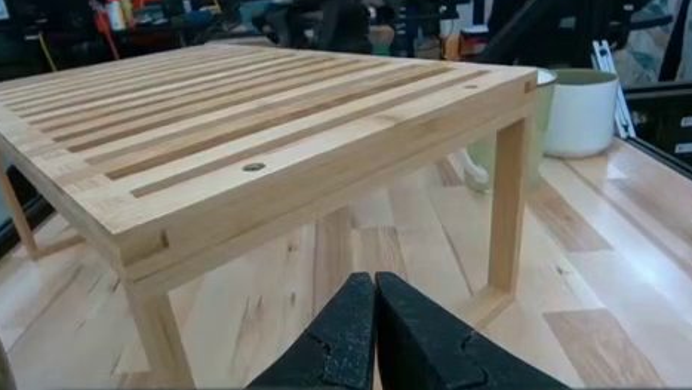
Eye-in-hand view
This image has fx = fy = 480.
Q: How far does the camera sit from the spot at pixel 470,361 (cm)?
A: about 6.5 cm
Q: How far does the camera sit from the spot at pixel 142,20 (cm)?
A: about 360.5 cm
Q: How far does the camera sit from the spot at pixel 357,98 (cm)?
A: about 26.1 cm
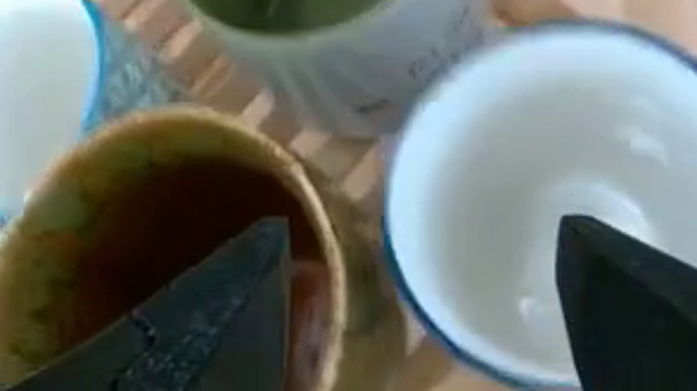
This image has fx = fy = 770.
Q: How far does the camera sit from the spot at pixel 378,67 (cm)?
A: about 23.0 cm
Q: How far does the camera sit from the spot at pixel 27,344 (cm)?
A: about 20.4 cm
Q: How far does the camera sit from the spot at pixel 20,247 (cm)?
A: about 20.0 cm
